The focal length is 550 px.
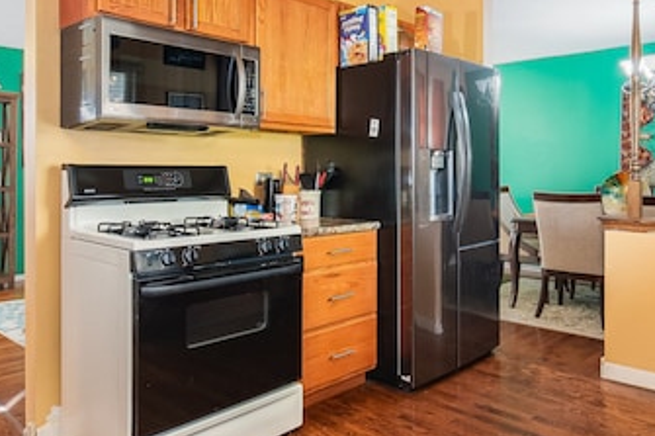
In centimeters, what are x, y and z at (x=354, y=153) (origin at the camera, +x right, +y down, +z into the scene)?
(16, -37, 301)

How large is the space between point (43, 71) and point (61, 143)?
0.31 m

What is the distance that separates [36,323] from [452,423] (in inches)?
71.1

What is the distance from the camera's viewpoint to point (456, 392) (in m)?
2.88

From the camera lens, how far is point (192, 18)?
2375 mm

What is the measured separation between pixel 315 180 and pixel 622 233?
66.1 inches

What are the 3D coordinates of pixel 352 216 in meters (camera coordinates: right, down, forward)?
(0.15, -0.02, 3.05)

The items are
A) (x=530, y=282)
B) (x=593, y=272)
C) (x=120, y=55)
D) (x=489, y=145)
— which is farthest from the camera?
(x=530, y=282)

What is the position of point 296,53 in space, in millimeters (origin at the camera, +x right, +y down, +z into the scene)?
(-158, -869, 2827)

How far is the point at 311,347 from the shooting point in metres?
2.66

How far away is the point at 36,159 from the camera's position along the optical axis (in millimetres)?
2339

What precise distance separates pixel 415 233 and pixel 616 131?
14.7ft

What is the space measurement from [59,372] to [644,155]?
599 centimetres

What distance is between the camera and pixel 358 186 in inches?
118

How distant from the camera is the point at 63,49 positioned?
2.33 meters

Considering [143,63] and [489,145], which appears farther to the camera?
[489,145]

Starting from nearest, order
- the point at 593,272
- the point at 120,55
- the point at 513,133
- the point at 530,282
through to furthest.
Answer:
1. the point at 120,55
2. the point at 593,272
3. the point at 530,282
4. the point at 513,133

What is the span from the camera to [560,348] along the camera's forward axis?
3.51 m

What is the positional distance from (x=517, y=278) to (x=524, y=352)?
4.32ft

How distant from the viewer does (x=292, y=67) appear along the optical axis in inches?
111

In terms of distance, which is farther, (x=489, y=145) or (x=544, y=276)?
(x=544, y=276)

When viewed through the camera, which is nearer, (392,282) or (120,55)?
(120,55)

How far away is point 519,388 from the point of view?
2909 mm
